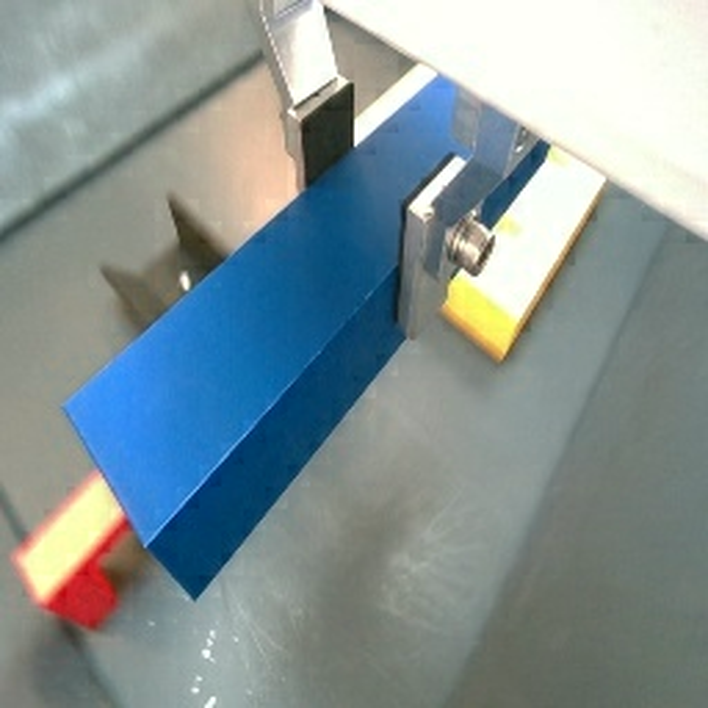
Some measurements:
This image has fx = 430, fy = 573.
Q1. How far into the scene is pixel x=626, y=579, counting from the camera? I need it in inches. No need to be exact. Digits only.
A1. 10

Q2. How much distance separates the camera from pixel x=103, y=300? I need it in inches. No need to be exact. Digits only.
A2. 17

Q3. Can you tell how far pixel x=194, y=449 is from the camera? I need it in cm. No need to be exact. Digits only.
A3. 9

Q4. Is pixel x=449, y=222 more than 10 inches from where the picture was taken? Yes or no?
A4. No.

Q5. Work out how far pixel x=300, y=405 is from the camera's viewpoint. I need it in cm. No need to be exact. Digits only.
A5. 11

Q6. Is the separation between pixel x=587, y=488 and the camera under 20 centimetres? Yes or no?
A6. No.

